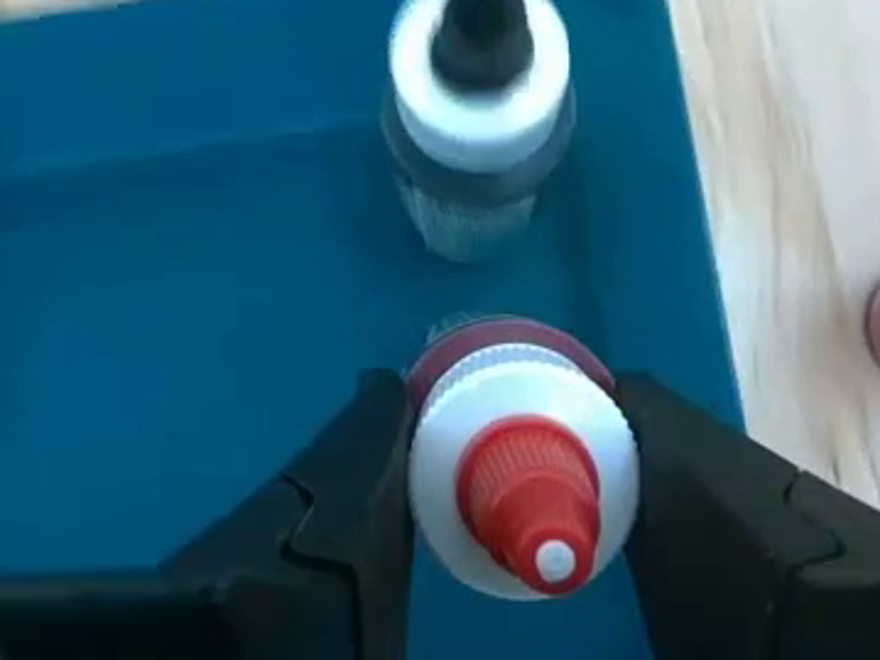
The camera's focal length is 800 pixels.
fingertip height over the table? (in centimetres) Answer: 10.0
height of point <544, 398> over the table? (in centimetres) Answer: 12.0
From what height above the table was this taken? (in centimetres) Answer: 21.1
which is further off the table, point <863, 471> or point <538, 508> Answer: point <538, 508>
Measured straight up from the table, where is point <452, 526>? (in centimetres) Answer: 12.2
